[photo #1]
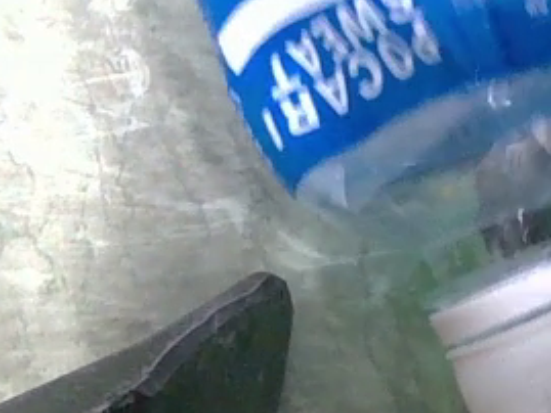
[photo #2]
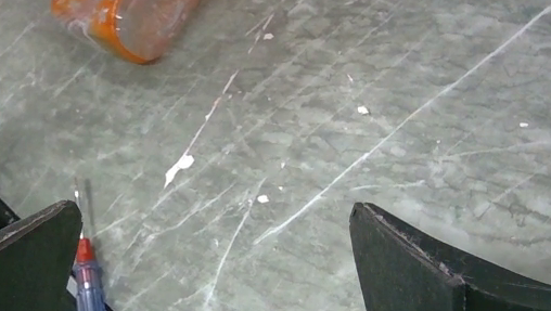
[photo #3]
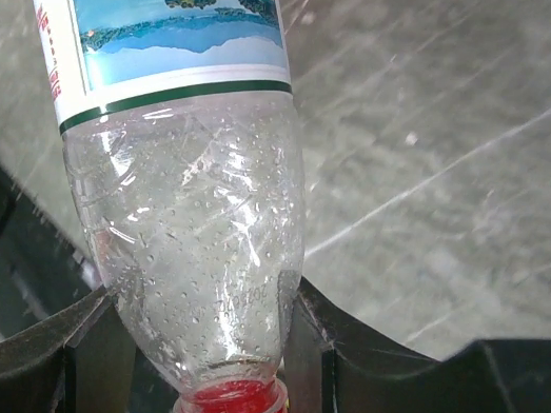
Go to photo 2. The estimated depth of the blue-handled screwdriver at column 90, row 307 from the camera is 0.347 m.
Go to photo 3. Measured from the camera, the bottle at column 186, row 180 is 0.098 m away.
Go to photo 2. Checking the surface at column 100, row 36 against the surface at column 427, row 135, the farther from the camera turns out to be the surface at column 100, row 36.
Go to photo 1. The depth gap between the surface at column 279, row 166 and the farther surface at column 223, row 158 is 0.024 m.
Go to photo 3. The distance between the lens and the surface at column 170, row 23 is 0.094 m.
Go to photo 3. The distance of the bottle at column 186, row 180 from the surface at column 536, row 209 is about 0.237 m.
